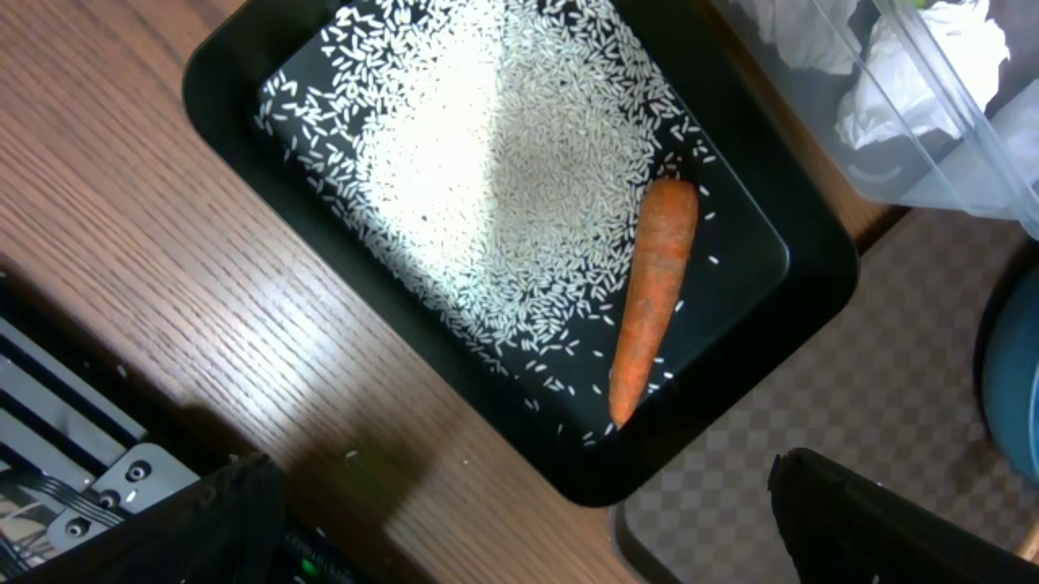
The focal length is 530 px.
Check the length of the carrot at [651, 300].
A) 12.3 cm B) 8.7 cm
A

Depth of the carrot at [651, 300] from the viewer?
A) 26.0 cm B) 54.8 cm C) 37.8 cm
A

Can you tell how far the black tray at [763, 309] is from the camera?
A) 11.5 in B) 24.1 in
A

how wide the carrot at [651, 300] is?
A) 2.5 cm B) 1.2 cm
A

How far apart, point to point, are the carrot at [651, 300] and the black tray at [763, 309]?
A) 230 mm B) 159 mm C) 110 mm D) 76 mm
D

